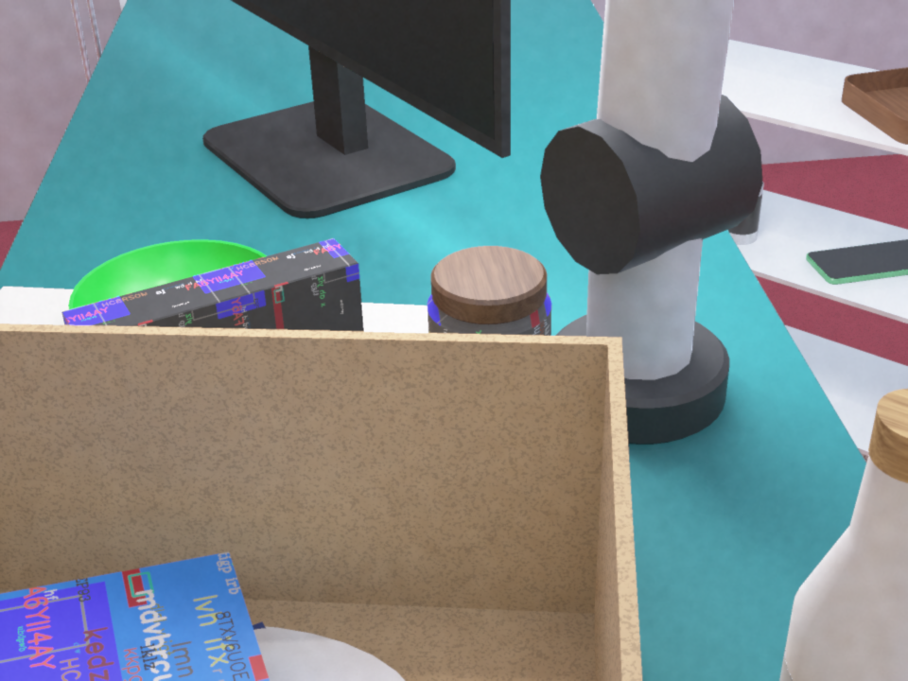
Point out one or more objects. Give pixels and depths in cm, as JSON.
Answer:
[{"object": "monitor", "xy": [397, 56], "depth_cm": 94.1}]

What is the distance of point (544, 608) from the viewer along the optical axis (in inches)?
24.69

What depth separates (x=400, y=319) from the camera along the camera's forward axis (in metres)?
0.881

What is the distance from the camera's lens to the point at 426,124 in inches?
46.73

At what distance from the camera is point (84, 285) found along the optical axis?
2.867 feet

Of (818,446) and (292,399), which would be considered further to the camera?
(818,446)

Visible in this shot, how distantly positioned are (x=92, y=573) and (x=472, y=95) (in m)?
0.428

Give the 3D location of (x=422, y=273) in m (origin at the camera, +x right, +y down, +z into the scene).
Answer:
(-0.025, -0.052, 0.938)

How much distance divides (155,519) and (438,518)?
0.478 ft

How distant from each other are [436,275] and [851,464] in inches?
11.22

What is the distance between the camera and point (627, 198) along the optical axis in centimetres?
65.8

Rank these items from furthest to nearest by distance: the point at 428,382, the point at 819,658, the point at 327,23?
the point at 327,23 → the point at 428,382 → the point at 819,658

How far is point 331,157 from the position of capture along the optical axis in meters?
1.102

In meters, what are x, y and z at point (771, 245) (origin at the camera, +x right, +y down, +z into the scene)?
(0.416, -0.124, 1.577)

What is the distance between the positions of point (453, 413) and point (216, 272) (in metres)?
0.260

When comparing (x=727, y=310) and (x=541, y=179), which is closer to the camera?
(x=541, y=179)

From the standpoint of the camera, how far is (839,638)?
1.368 feet

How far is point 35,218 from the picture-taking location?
103.8 centimetres
